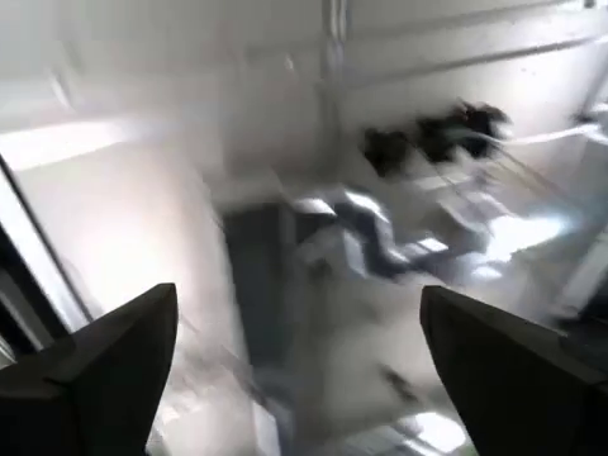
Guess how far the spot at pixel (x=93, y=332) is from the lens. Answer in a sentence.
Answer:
The camera is 73 millimeters from the spot at pixel (x=93, y=332).
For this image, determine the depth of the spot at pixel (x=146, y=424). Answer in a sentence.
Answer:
The camera is 84 millimeters from the spot at pixel (x=146, y=424).
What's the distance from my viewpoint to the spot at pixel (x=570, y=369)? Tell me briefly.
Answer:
Somewhere near 66 millimeters.
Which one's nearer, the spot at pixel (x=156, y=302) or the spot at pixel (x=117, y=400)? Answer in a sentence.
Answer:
That would be the spot at pixel (x=117, y=400).
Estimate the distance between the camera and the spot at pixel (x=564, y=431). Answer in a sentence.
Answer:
It's 66 millimeters away.
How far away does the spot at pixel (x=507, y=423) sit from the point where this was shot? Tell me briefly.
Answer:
Close to 78 millimeters.
